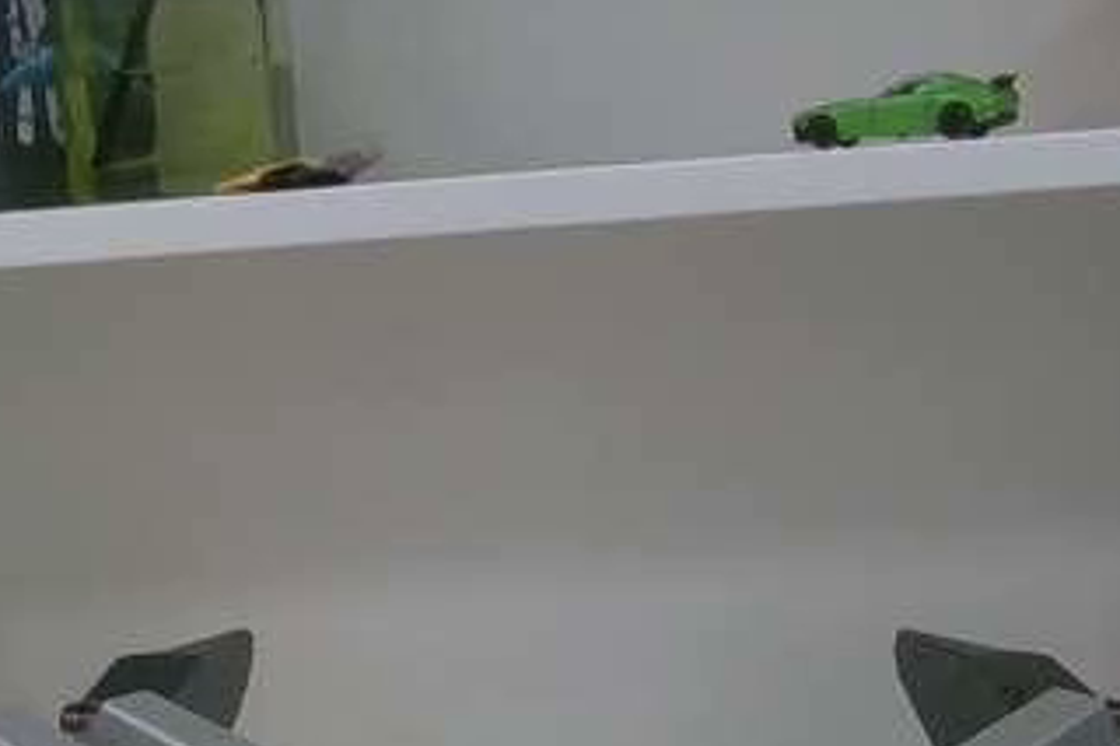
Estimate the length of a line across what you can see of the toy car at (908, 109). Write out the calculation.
True size ≈ 8.3 cm
Opposite edges: (791, 119), (1021, 101)
Size in pixels = √((1021 - 791)² + (119 - 101)²) = 231 px
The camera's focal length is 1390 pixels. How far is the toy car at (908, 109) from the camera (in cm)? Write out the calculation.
Distance = focal length × true size / size in pixels = 1390 × 8.3 / 231 = 49.9 cm
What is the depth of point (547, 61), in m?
0.683
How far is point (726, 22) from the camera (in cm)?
67.9
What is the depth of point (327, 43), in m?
0.685
